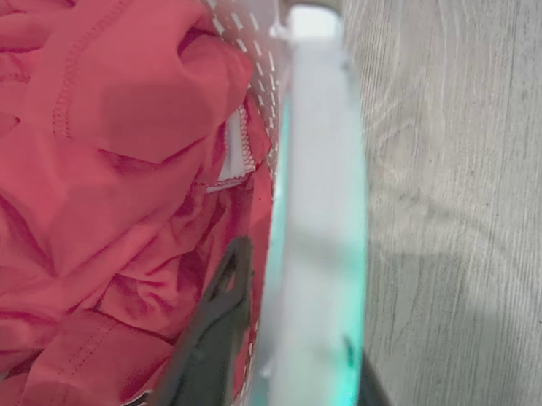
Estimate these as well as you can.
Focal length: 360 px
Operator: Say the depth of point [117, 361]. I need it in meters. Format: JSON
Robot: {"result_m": 0.157}
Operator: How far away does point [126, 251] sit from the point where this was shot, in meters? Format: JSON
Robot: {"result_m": 0.156}
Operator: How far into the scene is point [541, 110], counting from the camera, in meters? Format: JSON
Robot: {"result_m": 0.256}
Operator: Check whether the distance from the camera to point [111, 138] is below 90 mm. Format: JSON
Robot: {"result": false}
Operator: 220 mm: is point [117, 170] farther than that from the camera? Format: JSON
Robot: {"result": false}
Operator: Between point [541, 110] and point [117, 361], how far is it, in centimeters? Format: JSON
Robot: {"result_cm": 31.1}
